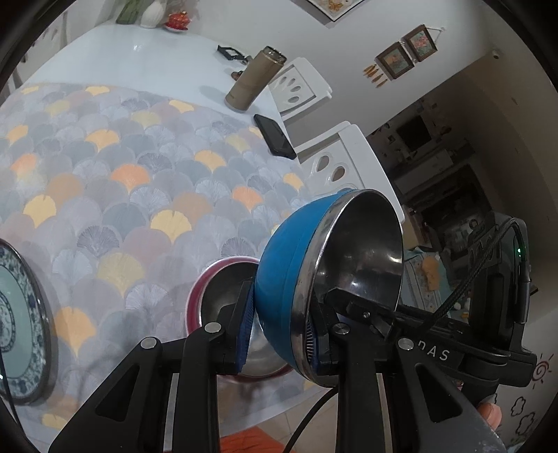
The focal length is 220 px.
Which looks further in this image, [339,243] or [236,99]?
[236,99]

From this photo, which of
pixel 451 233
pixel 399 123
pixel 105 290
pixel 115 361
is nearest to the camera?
pixel 115 361

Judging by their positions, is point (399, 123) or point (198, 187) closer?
point (198, 187)

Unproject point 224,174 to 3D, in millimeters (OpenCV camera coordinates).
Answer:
(-89, -101, 352)

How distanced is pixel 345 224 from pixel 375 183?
1.247ft

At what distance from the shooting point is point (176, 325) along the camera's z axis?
0.680 ft

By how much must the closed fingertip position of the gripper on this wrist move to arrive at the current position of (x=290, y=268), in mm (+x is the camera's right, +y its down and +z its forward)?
(6, -20, -41)

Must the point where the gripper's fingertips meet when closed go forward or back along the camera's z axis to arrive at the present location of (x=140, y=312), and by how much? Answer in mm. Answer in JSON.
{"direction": "forward", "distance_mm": 56}

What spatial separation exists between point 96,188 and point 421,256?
6.478 ft

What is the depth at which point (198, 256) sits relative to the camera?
26.3cm

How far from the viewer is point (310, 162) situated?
0.600 m

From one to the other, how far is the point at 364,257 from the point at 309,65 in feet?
2.863

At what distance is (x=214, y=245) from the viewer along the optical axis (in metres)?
0.284

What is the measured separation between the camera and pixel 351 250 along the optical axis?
166 millimetres

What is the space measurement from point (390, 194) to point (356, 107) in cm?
113.2

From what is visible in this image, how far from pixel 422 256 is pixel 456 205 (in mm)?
4045

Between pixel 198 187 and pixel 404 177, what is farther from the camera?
pixel 404 177

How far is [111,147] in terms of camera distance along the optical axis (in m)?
0.228

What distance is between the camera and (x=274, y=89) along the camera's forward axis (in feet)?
2.528

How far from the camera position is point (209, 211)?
301mm

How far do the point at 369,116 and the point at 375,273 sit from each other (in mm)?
1571

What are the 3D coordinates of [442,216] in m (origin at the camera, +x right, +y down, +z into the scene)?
(4.078, -0.398, 4.119)

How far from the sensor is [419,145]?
11.646 feet

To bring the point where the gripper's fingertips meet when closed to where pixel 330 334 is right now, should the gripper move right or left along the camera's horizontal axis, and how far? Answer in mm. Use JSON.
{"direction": "right", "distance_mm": 21}

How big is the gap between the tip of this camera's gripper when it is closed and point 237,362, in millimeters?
67

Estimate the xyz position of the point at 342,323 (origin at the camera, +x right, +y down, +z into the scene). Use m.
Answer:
(0.027, 0.037, 0.080)

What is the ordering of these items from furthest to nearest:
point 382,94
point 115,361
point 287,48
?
point 382,94 > point 287,48 > point 115,361
